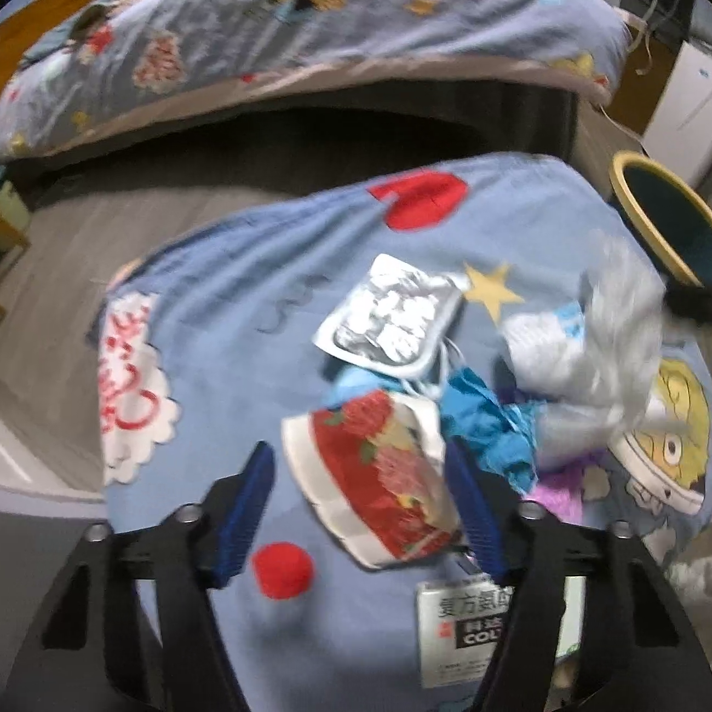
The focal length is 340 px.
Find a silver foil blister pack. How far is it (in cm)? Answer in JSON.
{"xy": [393, 317], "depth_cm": 19.7}
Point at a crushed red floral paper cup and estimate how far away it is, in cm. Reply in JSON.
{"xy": [377, 482], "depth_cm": 15.1}
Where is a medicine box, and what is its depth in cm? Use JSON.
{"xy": [461, 630], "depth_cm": 12.8}
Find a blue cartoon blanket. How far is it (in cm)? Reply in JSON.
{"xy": [229, 350], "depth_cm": 21.8}
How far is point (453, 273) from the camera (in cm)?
23.9
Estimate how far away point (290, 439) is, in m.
0.16
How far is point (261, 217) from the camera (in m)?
0.25
